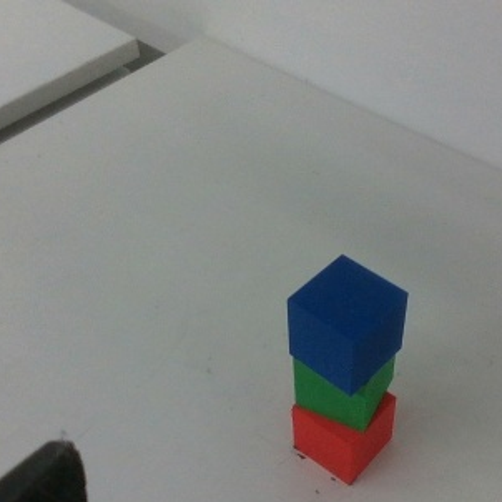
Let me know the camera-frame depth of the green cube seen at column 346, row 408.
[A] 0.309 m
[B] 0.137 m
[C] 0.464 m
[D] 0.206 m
[C]
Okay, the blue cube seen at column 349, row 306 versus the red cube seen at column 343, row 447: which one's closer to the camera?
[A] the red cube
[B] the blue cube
[B]
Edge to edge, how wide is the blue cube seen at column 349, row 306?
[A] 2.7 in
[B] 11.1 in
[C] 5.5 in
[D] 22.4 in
[A]
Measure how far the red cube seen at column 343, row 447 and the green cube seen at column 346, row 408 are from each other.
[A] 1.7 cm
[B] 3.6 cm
[B]
